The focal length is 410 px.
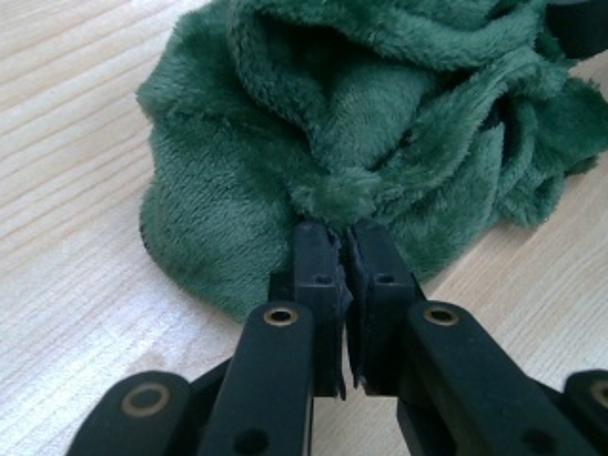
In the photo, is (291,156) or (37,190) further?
(37,190)

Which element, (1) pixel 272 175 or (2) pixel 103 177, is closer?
(1) pixel 272 175

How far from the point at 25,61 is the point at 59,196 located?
0.060 m

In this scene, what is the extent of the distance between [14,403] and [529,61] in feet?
0.584

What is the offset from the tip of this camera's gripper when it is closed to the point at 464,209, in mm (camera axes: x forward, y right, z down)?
(4, 38, -13)

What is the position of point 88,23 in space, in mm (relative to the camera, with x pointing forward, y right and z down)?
(164, -88, -83)

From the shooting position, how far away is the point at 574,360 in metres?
0.148

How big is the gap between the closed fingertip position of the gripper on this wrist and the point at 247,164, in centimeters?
3.4

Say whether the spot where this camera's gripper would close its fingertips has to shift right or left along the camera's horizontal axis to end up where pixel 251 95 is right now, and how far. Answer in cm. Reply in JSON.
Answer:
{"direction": "left", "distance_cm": 2.2}

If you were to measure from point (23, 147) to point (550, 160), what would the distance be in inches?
7.24

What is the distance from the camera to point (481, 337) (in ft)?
0.210

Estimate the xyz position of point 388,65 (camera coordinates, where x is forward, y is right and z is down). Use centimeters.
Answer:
(11.8, 2.4, -4.6)

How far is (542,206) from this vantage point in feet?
0.498

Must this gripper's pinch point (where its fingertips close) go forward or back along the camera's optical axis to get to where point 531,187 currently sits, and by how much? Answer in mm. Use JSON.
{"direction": "forward", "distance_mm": 33}

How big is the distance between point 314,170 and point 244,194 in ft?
0.068

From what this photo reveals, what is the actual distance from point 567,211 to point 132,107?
0.587 feet

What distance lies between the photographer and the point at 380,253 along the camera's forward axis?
84mm

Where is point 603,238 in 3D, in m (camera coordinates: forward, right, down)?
(0.170, 0.122, 0.004)

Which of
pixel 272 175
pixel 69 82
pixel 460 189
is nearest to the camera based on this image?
pixel 272 175

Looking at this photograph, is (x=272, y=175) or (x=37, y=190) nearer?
(x=272, y=175)

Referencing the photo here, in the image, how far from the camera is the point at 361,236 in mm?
93

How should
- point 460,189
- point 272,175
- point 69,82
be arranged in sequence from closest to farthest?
point 272,175
point 460,189
point 69,82

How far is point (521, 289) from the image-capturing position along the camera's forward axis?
0.155 metres

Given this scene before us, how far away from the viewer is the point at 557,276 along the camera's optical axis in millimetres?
159

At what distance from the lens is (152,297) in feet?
0.427

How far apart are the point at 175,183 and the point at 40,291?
59 mm

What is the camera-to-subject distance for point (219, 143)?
0.373 ft
